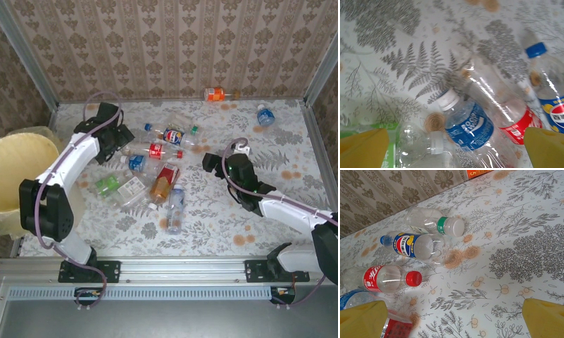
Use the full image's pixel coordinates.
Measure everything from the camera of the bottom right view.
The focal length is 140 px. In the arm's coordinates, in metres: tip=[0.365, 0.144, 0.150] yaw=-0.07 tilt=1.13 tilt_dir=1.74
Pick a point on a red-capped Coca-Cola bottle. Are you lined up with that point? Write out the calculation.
Red-capped Coca-Cola bottle: at (385, 278)
Going straight down, the gripper lands at: (497, 329)
Offset right in the image ≈ -0.192 m
Offset up in the image ≈ 0.098 m
Image right, in the arm's axes = (cos(yaw), sin(yaw)) = (cos(-0.07), sin(-0.07)) = (0.998, -0.070)
Image up, in the arm's axes = (-sin(yaw), cos(yaw)) = (0.070, 0.998)
Move = offset right × image right + offset up × image up = -0.192 × (0.998, -0.070) + 0.098 × (0.070, 0.998) = (-0.185, 0.111) m
Goal = tip + move = (0.365, 0.144) + (-0.185, 0.111) = (0.180, 0.255) m
Distance to move = √((-0.185)² + 0.111²) = 0.216 m
Lined up (within 0.02 m)? 0.216 ≥ 0.02, so no
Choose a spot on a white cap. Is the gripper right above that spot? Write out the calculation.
White cap: at (455, 227)
Going straight down, the gripper lands at: (497, 329)
Offset right in the image ≈ -0.038 m
Offset up in the image ≈ 0.181 m
Image right, in the arm's axes = (cos(yaw), sin(yaw)) = (cos(-0.07), sin(-0.07)) = (0.998, -0.070)
Image up, in the arm's axes = (-sin(yaw), cos(yaw)) = (0.070, 0.998)
Move = offset right × image right + offset up × image up = -0.038 × (0.998, -0.070) + 0.181 × (0.070, 0.998) = (-0.025, 0.183) m
Goal = tip + move = (0.365, 0.144) + (-0.025, 0.183) = (0.340, 0.327) m
Distance to move = √((-0.025)² + 0.183²) = 0.185 m
Lined up (within 0.02 m)? 0.185 ≥ 0.02, so no
